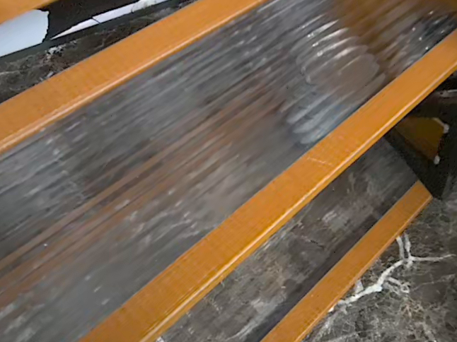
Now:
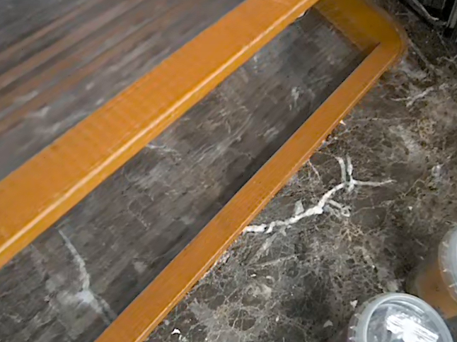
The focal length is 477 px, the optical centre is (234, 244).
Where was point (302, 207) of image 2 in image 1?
[361, 286]
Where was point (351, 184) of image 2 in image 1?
[409, 260]
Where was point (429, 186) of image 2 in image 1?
out of view
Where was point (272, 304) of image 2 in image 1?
out of view
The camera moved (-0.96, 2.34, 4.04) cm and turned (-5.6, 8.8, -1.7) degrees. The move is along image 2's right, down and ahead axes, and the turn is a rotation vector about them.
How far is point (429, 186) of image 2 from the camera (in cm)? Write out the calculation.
In image 1: out of view, so can't triangulate
Depth by eye ≈ 43.6 cm
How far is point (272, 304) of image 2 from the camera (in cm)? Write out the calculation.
In image 1: out of view, so can't triangulate
Depth by eye ≈ 34.7 cm
